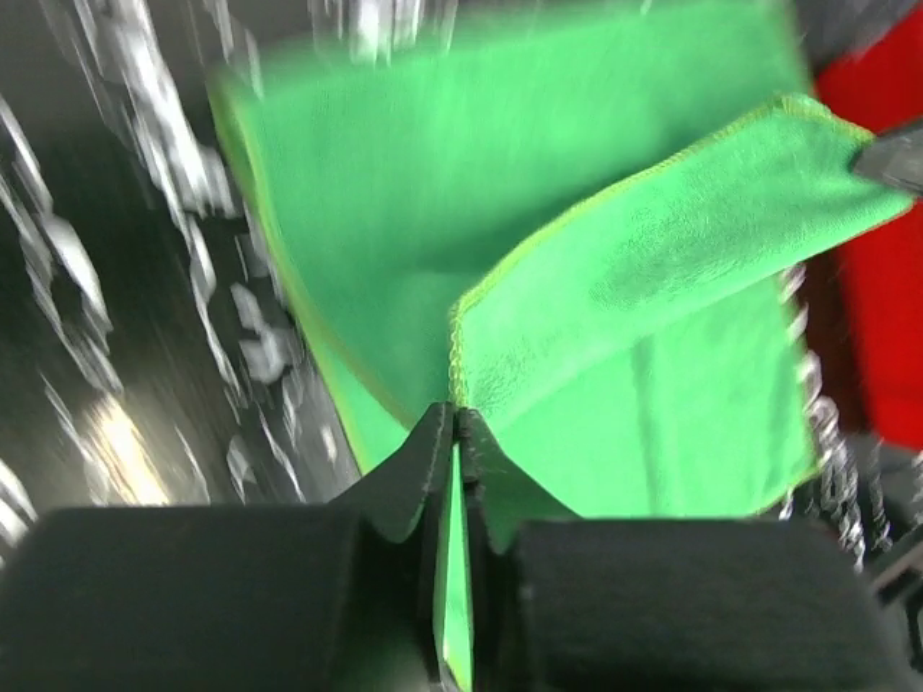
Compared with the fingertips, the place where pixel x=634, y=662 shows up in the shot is lower.
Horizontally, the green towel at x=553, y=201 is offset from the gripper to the right.
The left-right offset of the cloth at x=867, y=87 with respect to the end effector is 0.23 meters right.
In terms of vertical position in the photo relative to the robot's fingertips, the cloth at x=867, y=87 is further up.
